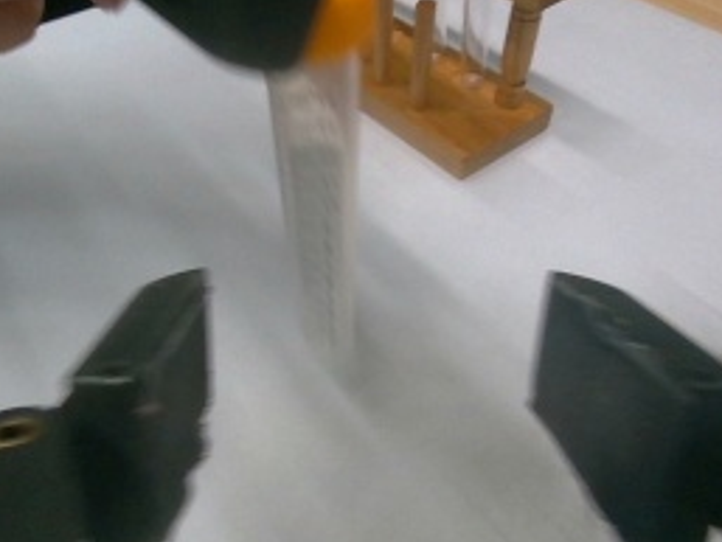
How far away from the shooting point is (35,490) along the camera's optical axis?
5.7cm

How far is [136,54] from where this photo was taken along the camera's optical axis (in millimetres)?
387

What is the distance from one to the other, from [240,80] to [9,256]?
17.1 centimetres

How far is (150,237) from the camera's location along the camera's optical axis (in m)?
0.284

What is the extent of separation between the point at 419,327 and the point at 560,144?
0.143 meters

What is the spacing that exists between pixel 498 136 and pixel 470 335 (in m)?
0.113

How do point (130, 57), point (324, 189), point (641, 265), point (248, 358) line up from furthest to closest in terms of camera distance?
1. point (130, 57)
2. point (641, 265)
3. point (248, 358)
4. point (324, 189)

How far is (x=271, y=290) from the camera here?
0.867 ft

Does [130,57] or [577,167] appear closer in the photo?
[577,167]

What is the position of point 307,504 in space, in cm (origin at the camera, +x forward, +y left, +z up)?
(20.5, 1.8, -7.9)

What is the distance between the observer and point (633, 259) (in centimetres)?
28.0

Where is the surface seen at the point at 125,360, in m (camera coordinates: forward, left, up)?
(0.072, 0.029, -0.011)

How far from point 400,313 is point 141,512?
190 mm

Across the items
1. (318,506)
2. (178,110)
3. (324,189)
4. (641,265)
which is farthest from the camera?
(178,110)

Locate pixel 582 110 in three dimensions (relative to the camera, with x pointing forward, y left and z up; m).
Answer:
(0.351, -0.123, 0.089)

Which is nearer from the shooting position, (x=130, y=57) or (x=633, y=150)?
(x=633, y=150)

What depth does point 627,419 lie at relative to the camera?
79mm

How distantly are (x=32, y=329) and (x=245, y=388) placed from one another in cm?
9.8

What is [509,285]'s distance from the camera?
0.269 m

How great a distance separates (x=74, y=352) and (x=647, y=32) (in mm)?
390

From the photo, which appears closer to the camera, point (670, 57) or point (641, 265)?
point (641, 265)

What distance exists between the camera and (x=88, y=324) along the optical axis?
0.822 feet

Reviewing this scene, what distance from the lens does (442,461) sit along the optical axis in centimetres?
21.6
